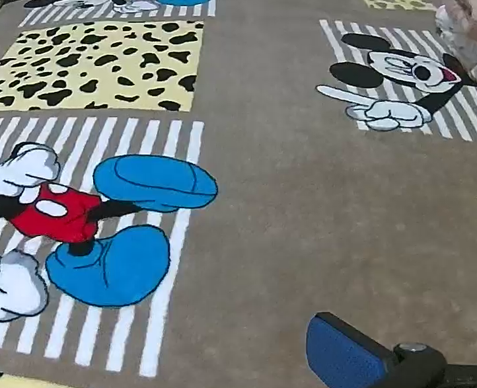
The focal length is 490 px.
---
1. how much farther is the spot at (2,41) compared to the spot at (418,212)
Roughly 30.4 centimetres.
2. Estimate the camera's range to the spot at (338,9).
Roughly 74.8 centimetres.
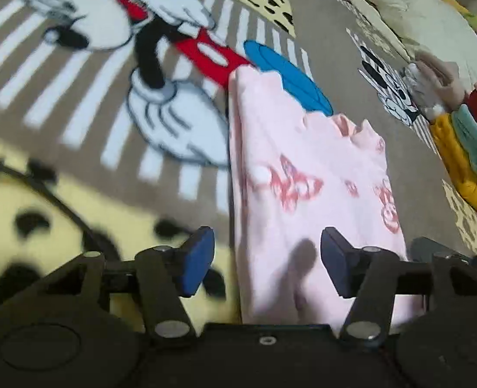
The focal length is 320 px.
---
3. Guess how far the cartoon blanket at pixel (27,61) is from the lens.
Roughly 14.7 centimetres.
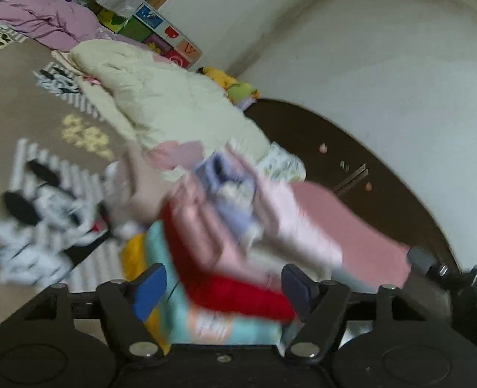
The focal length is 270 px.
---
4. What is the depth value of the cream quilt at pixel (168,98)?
Roughly 80.3 centimetres.
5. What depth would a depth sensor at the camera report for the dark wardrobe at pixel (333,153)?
Roughly 114.6 centimetres.
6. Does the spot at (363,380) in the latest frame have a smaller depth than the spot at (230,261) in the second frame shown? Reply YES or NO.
YES.
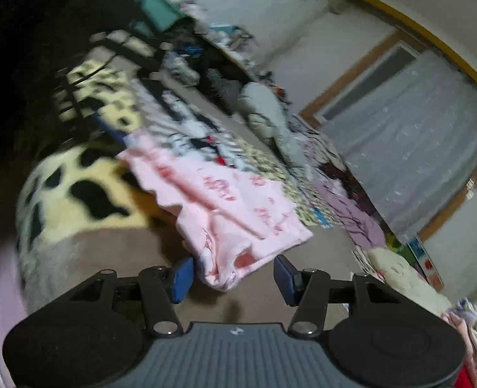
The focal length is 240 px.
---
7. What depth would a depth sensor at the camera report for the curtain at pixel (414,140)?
Roughly 145.4 centimetres.
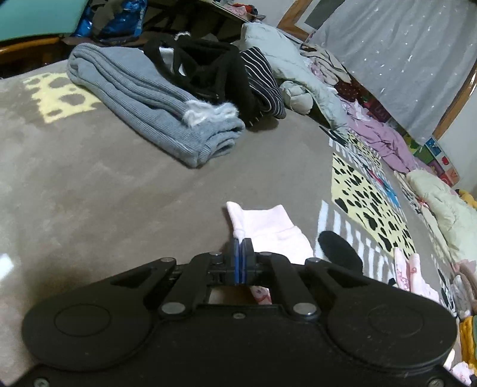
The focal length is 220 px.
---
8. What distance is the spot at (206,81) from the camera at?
Roughly 22.9 centimetres.
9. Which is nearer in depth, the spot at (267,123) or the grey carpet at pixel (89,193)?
The grey carpet at pixel (89,193).
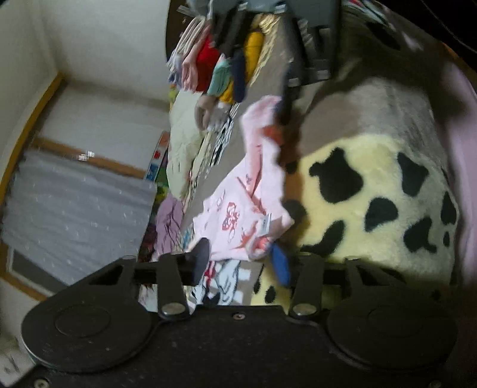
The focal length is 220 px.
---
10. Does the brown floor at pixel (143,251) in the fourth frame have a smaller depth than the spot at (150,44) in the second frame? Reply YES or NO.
YES.
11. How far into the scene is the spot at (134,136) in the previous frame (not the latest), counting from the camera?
Roughly 18.9 centimetres.
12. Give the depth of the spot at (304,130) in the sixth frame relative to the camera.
Roughly 17.9 centimetres.
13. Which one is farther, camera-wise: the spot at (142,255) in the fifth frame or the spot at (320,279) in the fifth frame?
The spot at (142,255) in the fifth frame.
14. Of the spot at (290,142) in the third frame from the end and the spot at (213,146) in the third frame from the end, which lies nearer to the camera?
The spot at (213,146) in the third frame from the end.
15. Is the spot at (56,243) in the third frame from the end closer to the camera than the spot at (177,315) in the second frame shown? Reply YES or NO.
NO.
